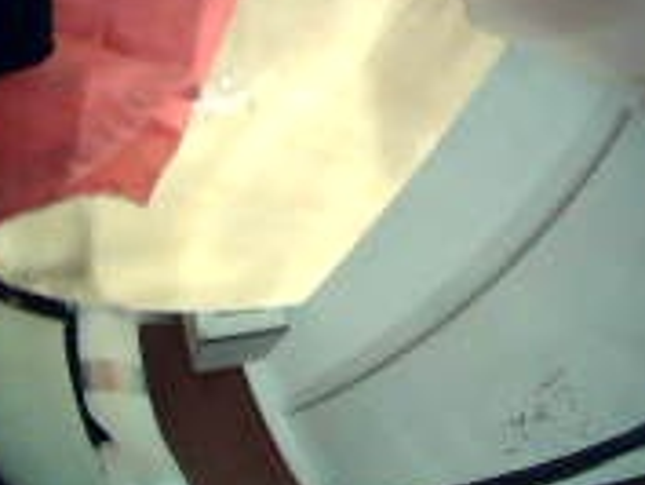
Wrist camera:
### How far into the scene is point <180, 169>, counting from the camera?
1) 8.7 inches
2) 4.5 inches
1

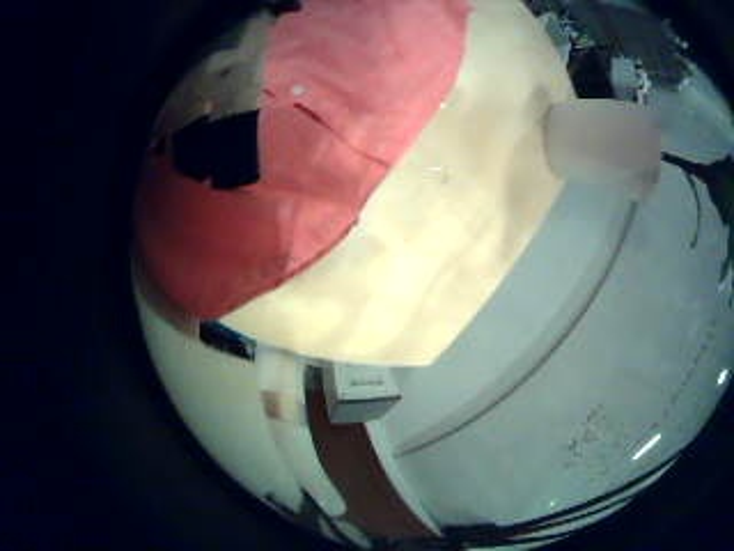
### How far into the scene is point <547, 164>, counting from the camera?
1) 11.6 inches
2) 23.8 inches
1

